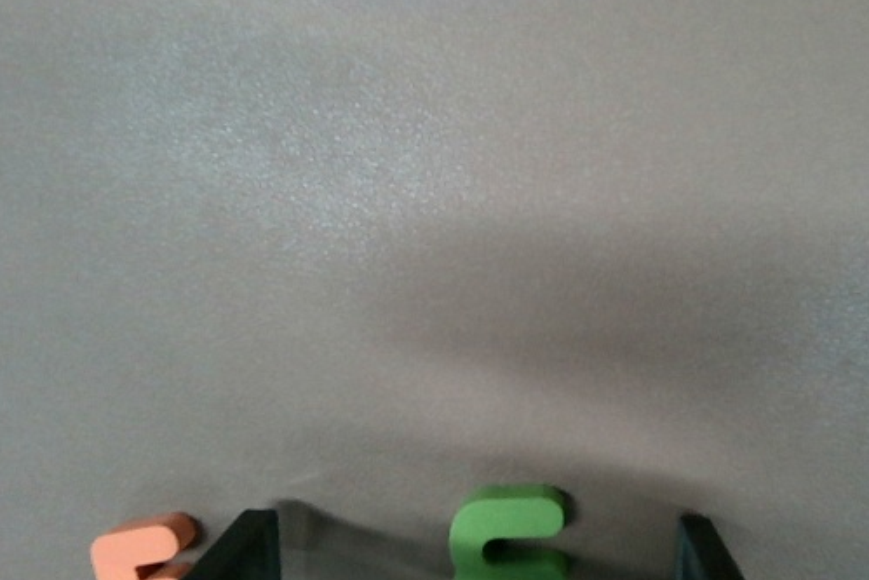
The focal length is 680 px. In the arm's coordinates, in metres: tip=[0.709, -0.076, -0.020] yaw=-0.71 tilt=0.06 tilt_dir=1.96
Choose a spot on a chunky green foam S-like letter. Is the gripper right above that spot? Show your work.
Chunky green foam S-like letter: pixel (493, 572)
Going straight down, the gripper lands at: (478, 548)
Error right in the picture ≈ 0.007 m
Error up in the picture ≈ 0.006 m, ignoring height (the point only appears below the landing spot because of the viewpoint)
Picture right, in the arm's axes = (cos(yaw), sin(yaw)) = (cos(-0.71), sin(-0.71)) = (0.758, -0.652)
Picture up, in the arm's axes = (-sin(yaw), cos(yaw)) = (0.652, 0.758)
Move = error right × picture right + error up × picture up = 0.007 × (0.758, -0.652) + 0.006 × (0.652, 0.758) = (0.009, 0.000) m
Target = tip + move = (0.709, -0.076) + (0.009, 0.000) = (0.718, -0.076) m
Length of the move = √(0.009² + 0.000²) = 0.009 m
Lined up (within 0.02 m)? 0.009 < 0.02, so yes
